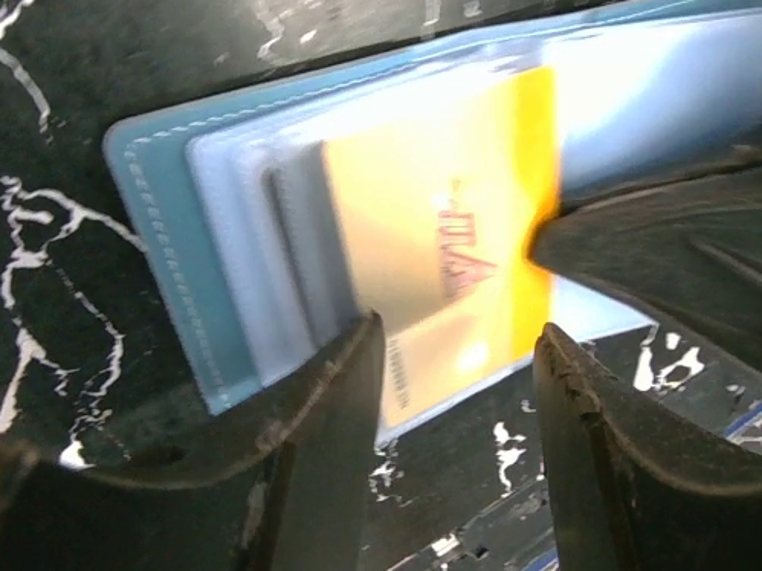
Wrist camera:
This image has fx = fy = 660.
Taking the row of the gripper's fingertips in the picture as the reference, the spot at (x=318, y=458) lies below it.
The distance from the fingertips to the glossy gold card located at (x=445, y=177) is 3.4 centimeters.
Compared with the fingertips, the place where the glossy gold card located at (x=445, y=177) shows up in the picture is higher.
